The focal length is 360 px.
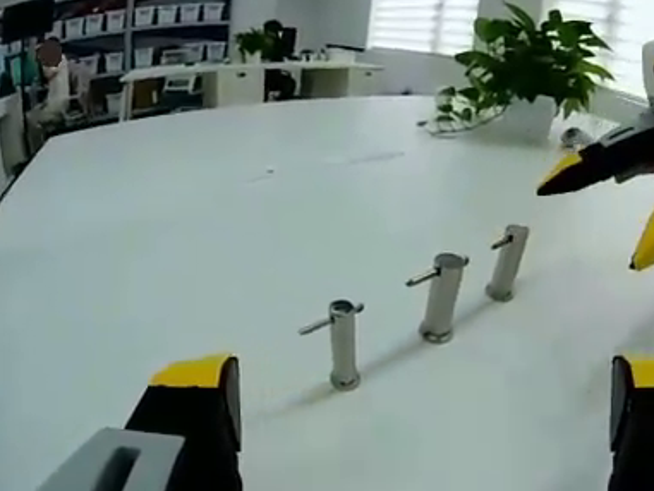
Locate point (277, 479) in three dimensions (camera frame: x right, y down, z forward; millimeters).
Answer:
(-34, 124, 163)

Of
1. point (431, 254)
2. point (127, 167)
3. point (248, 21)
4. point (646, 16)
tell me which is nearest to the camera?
point (431, 254)

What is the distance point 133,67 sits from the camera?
13.491 feet

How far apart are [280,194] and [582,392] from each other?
0.401 m

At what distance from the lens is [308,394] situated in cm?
21.4

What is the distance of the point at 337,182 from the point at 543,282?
310mm

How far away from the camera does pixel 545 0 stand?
1874 mm

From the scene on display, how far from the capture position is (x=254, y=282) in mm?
312

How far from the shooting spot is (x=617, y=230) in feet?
1.241

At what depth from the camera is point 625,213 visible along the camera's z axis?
42.3 cm

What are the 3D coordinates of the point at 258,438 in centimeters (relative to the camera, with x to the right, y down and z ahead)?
(-4.5, 11.0, 18.6)

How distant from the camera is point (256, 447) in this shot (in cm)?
18.1

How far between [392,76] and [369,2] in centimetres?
116.1

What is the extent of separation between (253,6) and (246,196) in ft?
17.340

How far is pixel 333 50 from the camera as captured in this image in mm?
3603

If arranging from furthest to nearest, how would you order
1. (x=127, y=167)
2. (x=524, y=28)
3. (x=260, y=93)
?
(x=260, y=93)
(x=524, y=28)
(x=127, y=167)

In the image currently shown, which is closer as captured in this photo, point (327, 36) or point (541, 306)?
point (541, 306)

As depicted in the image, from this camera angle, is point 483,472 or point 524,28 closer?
point 483,472

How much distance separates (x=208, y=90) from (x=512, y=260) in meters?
3.424

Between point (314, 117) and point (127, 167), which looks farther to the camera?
point (314, 117)

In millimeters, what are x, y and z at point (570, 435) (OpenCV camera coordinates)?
(137, 124, 162)

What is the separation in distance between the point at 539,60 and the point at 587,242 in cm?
53.5

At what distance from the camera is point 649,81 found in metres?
0.164
